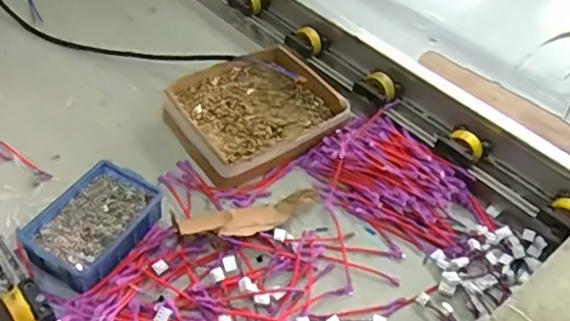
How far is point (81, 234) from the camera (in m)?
0.653
